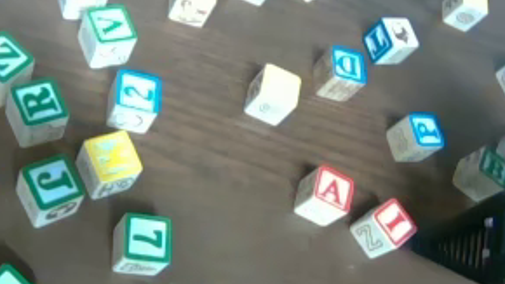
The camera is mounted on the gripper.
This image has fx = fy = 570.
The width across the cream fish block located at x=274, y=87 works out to 4 centimeters.
